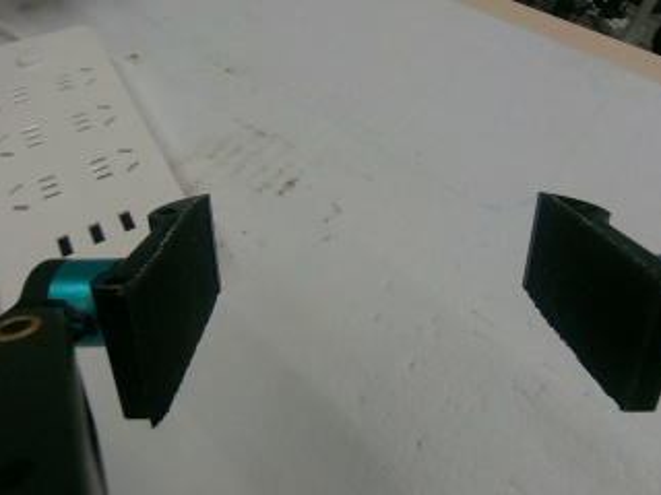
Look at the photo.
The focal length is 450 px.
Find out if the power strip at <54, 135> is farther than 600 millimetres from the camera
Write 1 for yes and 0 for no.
0
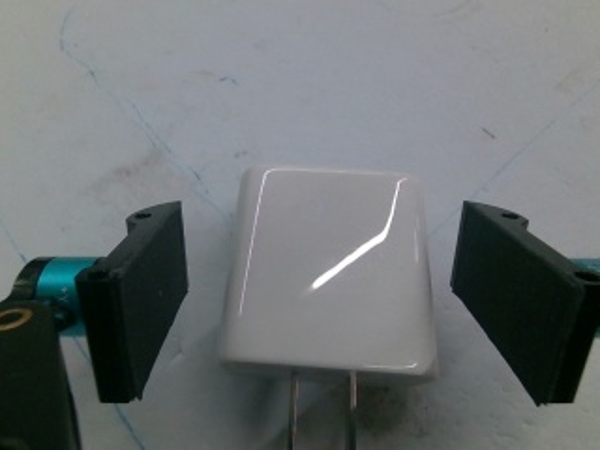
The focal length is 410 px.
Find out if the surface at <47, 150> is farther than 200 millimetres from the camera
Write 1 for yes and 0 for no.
0
